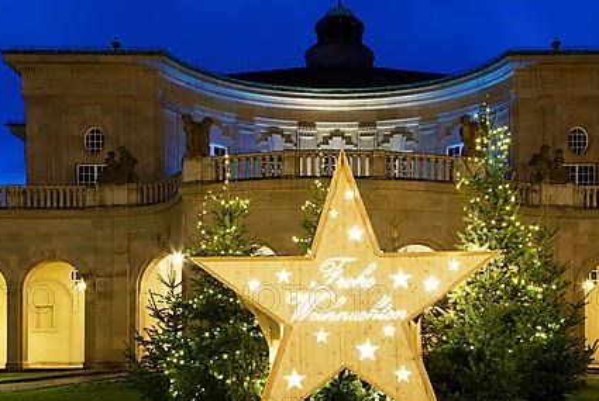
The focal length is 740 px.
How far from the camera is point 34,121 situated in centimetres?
3829

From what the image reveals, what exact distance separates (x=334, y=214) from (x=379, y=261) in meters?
1.12

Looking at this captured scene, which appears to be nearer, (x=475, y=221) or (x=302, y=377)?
(x=302, y=377)

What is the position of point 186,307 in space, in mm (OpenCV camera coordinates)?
(-2422, 2306, 16043)

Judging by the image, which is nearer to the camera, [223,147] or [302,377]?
[302,377]

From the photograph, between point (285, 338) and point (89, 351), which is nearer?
point (285, 338)

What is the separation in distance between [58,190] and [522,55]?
23.2 m

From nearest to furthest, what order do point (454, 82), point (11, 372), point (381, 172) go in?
point (381, 172) < point (11, 372) < point (454, 82)

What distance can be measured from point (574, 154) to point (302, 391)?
2919cm

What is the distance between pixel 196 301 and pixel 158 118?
24.1 m

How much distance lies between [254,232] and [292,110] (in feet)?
56.4

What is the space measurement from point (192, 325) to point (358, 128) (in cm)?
2803

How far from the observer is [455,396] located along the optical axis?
44.1 ft

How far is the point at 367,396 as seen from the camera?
13.8 meters

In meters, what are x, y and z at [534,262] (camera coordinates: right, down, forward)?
(4.70, 1.24, 14.61)

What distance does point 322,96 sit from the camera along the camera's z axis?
4253cm

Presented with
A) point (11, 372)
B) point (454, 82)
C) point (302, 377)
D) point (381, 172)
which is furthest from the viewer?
point (454, 82)

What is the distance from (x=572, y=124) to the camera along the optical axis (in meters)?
37.3

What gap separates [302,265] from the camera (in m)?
12.7

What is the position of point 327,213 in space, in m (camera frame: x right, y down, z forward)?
(0.49, 0.22, 12.76)

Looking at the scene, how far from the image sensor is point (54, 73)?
38140mm

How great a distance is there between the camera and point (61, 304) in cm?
3633

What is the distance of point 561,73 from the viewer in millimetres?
37235
